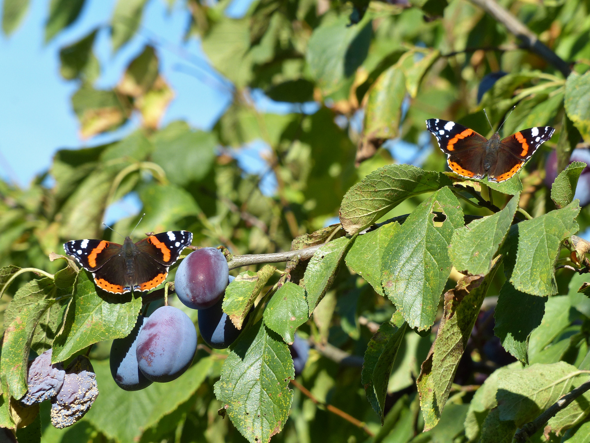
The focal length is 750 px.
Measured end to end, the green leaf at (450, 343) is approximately 80 millimetres.
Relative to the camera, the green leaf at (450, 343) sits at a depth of 324 millimetres.
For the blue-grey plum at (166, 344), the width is 29 millimetres.
